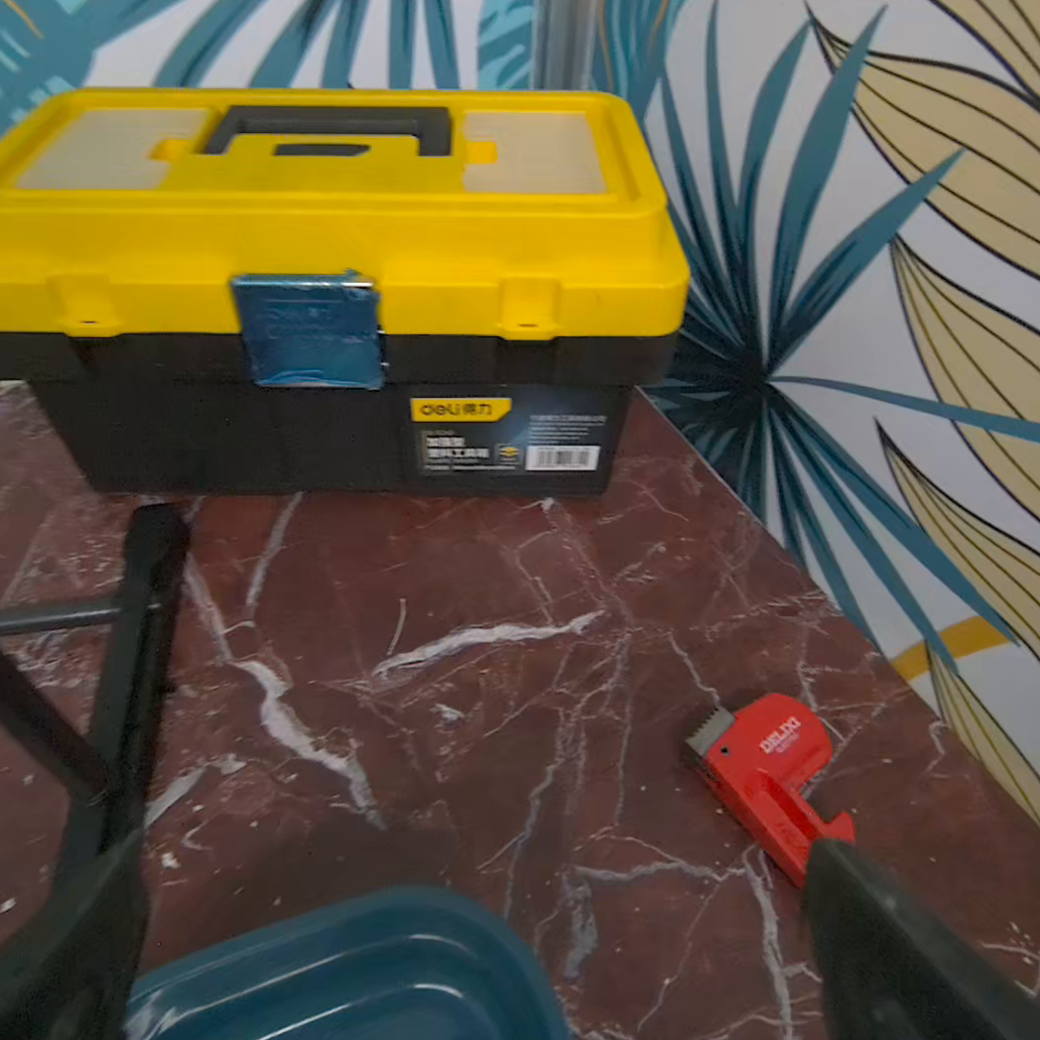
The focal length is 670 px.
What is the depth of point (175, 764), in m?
0.321
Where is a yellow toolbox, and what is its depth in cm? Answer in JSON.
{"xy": [309, 251], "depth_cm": 30.6}
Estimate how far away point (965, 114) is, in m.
0.284
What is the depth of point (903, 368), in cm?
34.4
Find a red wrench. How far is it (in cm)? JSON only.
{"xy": [765, 788], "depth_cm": 30.1}
